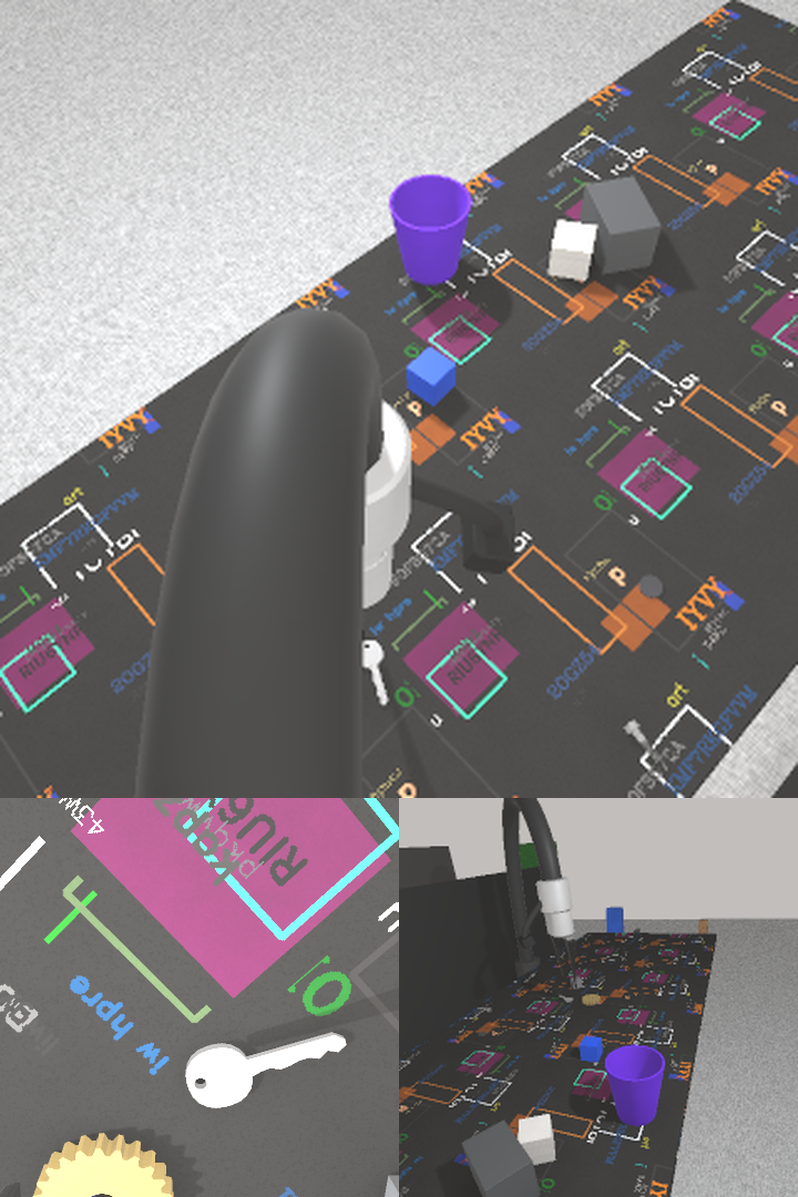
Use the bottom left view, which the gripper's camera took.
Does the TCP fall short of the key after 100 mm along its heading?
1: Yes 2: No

2

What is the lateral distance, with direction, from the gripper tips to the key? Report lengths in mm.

10 mm to the right

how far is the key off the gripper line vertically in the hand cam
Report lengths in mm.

11 mm up

